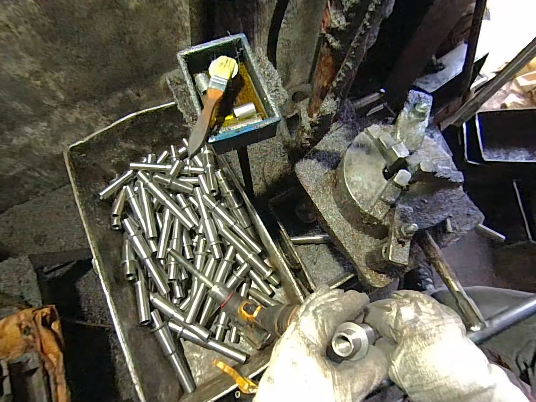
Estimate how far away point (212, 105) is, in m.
0.319
